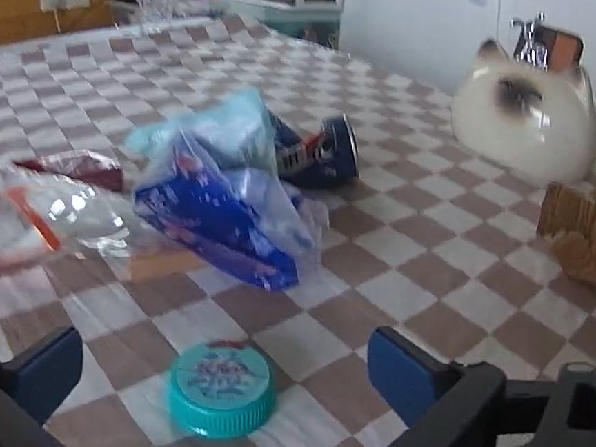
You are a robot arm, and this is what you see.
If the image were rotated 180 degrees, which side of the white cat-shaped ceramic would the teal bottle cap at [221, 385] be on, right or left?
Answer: right
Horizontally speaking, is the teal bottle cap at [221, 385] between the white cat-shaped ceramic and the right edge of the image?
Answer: no
